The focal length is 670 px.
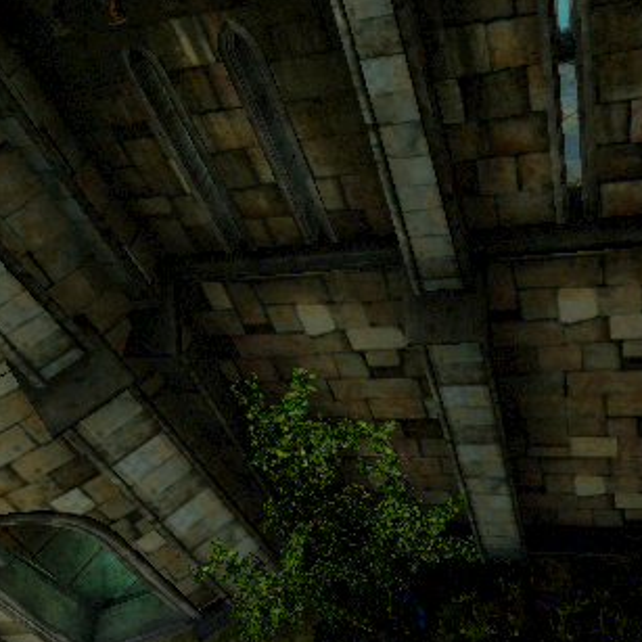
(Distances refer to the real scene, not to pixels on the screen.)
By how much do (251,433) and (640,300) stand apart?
560cm

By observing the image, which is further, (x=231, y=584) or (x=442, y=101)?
(x=231, y=584)

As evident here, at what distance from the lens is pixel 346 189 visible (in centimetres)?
670

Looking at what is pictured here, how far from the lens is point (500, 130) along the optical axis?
578 centimetres

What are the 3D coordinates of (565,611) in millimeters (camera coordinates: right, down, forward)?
(3504, 4093, 9382)

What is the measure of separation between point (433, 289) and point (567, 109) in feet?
10.0

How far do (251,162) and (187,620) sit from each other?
311 inches

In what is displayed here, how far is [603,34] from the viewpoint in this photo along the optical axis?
16.2 feet

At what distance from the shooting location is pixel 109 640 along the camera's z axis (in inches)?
453

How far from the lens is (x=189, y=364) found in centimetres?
845

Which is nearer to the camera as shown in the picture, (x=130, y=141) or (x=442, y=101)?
(x=442, y=101)

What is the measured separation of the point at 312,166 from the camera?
657 centimetres

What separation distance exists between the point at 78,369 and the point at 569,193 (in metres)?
5.62

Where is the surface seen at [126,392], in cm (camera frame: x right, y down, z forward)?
(-217, 78, 800)

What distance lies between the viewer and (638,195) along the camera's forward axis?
597 centimetres

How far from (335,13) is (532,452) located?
6.48 meters

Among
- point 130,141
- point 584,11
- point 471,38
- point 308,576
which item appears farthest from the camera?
point 308,576

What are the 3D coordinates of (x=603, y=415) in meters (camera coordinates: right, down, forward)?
(3.59, 1.18, 8.17)

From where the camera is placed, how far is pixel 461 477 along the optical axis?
888 centimetres

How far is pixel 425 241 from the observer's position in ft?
21.1

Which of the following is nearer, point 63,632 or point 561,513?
point 561,513

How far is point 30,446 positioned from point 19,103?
4086 mm

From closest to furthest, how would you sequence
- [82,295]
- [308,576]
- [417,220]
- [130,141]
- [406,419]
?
[417,220], [130,141], [82,295], [406,419], [308,576]
